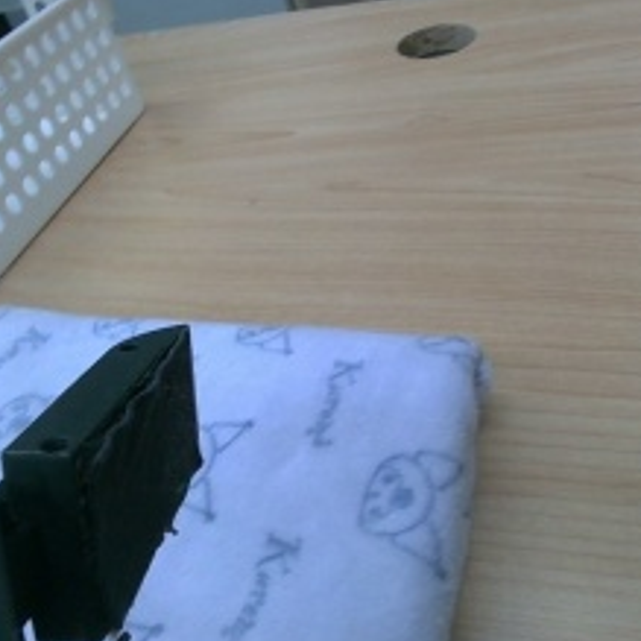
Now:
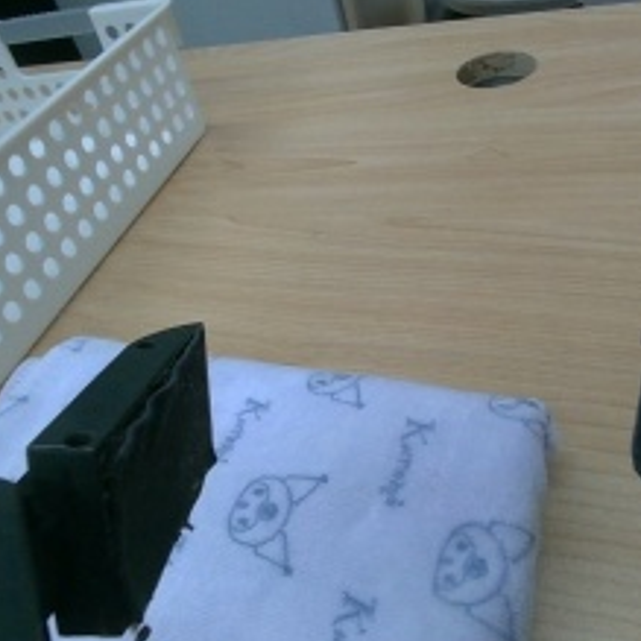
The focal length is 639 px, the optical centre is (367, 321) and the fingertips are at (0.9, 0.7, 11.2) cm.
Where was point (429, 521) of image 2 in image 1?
[356, 458]
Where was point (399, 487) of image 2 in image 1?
[326, 427]
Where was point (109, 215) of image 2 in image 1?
[40, 191]
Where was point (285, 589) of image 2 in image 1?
[208, 536]
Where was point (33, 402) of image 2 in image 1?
out of view
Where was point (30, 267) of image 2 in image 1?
out of view
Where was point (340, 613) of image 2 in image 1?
[264, 555]
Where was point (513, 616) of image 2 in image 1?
[440, 543]
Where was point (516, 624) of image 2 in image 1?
[443, 551]
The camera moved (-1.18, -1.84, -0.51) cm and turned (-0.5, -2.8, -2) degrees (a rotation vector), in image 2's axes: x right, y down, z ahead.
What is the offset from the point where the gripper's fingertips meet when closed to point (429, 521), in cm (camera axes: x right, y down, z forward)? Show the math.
Same point in image 1: (356, 458)
Lens distortion: small
Corrected for the turn = (356, 458) rotated by (0.5, 2.8, 2) degrees = (383, 452)
Parallax in y = 452 - 521 = -69 px
Pixels from centre = 452 - 321 = 131 px
Depth = (focal length × move down - pixels from centre × move ahead) / parallax = (639 × (-1.84) - 131 × (-0.51)) / (-69) = (-1175.76 - (-66.81)) / (-69) = -1108.95 / (-69) = 16.1 cm
Right of the camera = (x - centre x) × depth / focal length = (429 - 367) × 16.1 / 639 = 1.6 cm
Down from the camera = (y - centre y) × depth / focal length = (521 - 321) × 16.1 / 639 = 5.0 cm
From the fingertips = (right, down, depth) - fingertips = (1.6, 5.0, 16.1) - (0.9, 0.7, 11.2) = (0.7, 4.3, 4.9) cm
Is that point where the fingertips would close? no
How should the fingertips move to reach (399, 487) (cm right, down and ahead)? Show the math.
Same point in image 1: (326, 427)
Lens distortion: small
Corrected for the turn = (326, 427) rotated by (0.5, 2.8, 2) degrees = (354, 420)
Parallax in y = 420 - 487 = -67 px
Pixels from centre = 420 - 321 = 99 px
Depth = (focal length × move down - pixels from centre × move ahead) / parallax = (639 × (-1.84) - 99 × (-0.51)) / (-67) = (-1175.76 - (-50.49)) / (-67) = -1125.27 / (-67) = 16.8 cm
Right of the camera = (x - centre x) × depth / focal length = (399 - 367) × 16.8 / 639 = 0.8 cm
Down from the camera = (y - centre y) × depth / focal length = (487 - 321) × 16.8 / 639 = 4.4 cm
From the fingertips = (right, down, depth) - fingertips = (0.8, 4.4, 16.8) - (0.9, 0.7, 11.2) = (-0.1, 3.7, 5.6) cm
Is that point where the fingertips would close? no
